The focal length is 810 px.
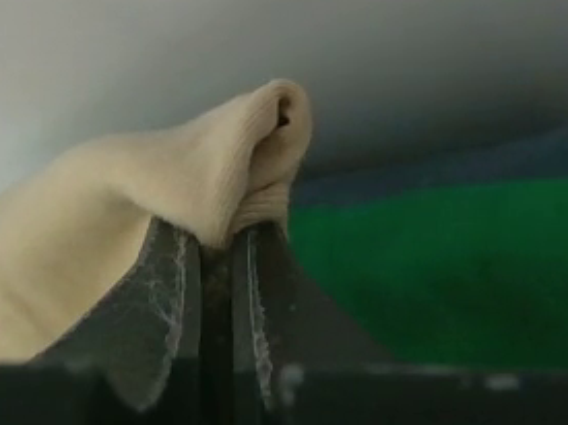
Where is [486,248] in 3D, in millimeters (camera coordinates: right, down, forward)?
(55, 9, 226)

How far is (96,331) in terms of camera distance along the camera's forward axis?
3.45 inches

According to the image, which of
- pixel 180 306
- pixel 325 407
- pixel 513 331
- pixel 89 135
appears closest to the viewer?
pixel 325 407

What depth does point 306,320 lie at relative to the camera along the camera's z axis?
92 millimetres

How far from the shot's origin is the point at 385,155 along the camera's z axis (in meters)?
0.328

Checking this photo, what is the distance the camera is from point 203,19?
240 mm

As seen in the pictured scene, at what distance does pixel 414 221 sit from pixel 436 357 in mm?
40

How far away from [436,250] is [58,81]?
133mm

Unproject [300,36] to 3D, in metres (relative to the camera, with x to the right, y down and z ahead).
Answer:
(0.005, -0.056, 0.252)

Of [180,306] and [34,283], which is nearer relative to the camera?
[180,306]

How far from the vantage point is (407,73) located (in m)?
0.275

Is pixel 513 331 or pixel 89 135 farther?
pixel 89 135

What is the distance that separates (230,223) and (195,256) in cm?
1.3

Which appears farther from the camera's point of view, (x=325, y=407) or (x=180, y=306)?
(x=180, y=306)

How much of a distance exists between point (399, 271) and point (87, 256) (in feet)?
0.336

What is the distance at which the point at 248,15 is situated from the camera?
0.786 feet

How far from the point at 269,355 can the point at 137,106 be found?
21.3 cm

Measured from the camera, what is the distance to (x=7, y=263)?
19.8 centimetres

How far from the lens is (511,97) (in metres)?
0.294

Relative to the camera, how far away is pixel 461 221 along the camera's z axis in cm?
23.3

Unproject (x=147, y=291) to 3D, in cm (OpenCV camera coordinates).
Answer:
(-1.7, 1.0, 10.0)

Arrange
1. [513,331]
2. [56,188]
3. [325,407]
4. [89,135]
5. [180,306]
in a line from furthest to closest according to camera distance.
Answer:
[89,135] → [513,331] → [56,188] → [180,306] → [325,407]

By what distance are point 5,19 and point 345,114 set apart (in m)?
0.126
